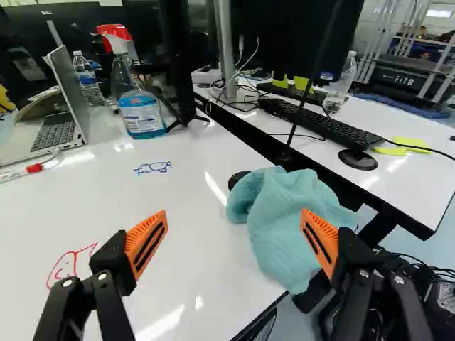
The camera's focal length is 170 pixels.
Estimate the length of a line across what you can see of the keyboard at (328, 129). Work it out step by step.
Real size: about 42.1 cm
Edges: (258, 103), (374, 146)
Size in the image = sqrt((374 - 258)^2 + (146 - 103)^2) = 124 px
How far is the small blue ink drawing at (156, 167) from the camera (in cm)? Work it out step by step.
Real size: about 8.5 cm
Edges: (134, 169), (171, 166)
Size in the image = sqrt((171 - 134)^2 + (169 - 166)^2) = 37 px
Depth = focal length * real size / size in the image = 170 * 8.5 / 37 = 39.1 cm
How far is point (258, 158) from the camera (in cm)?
44.4
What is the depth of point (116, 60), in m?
0.393
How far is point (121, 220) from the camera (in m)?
0.296
